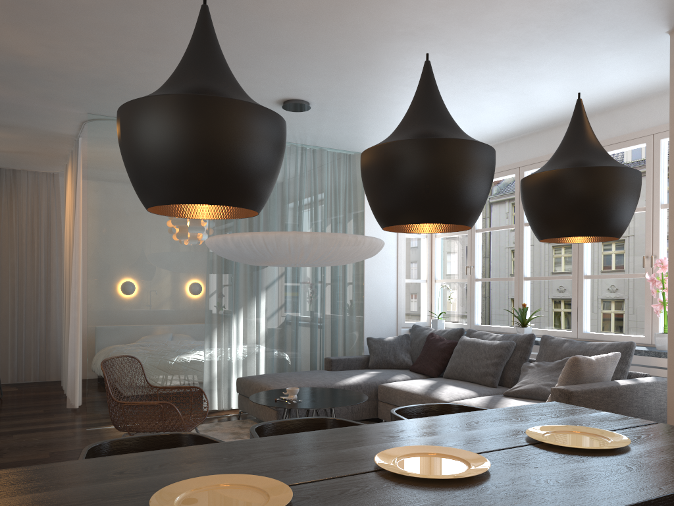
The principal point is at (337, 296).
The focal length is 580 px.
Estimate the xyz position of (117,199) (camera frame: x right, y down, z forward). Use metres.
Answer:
(-1.98, -0.87, 5.25)

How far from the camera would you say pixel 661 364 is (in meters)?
4.17

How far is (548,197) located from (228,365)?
428 centimetres

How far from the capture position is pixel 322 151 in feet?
20.5

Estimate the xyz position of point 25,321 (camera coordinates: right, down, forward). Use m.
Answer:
(-4.04, 0.32, 7.55)

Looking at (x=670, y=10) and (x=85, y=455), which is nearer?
(x=85, y=455)

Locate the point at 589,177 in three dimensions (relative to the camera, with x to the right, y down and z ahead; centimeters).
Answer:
(84, -40, 194)

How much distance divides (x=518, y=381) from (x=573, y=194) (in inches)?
112

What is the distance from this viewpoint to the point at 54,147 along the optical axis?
20.9 ft

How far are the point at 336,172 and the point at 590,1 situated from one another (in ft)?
11.5

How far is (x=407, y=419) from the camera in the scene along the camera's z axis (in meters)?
2.52

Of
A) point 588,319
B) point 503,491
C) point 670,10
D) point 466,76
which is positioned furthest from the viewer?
point 588,319

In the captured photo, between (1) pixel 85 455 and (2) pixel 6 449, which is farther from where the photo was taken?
(2) pixel 6 449

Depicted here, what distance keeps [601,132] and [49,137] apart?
17.3 feet

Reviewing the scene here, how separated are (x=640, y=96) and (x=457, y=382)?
2.74 metres

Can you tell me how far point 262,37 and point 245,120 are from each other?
2.60 m

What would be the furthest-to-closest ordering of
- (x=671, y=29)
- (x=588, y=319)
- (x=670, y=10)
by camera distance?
(x=588, y=319), (x=671, y=29), (x=670, y=10)

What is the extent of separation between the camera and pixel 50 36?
11.8 ft

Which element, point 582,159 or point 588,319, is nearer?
point 582,159

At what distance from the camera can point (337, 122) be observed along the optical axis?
537 cm

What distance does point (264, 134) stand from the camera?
1341 millimetres

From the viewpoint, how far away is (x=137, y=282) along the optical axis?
5336 mm

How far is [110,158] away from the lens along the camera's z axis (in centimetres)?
521
